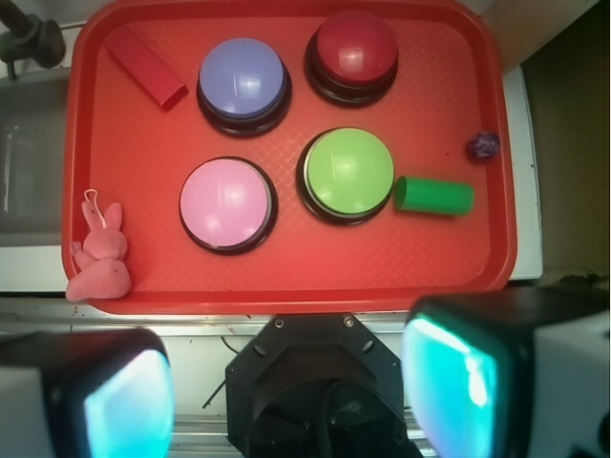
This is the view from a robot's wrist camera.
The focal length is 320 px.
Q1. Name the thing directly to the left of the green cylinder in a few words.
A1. the green domed button

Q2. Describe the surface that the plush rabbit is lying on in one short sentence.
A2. It is lying on a red, textured tray with a raised rim.

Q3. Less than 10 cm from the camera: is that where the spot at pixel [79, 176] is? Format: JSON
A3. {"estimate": false}

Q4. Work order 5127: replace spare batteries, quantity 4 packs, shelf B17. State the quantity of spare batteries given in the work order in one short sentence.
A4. The quantity is 4 packs.

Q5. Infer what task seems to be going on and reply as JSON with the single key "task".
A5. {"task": "a gripper is positioned to press domed buttons or handle small objects on a tray"}

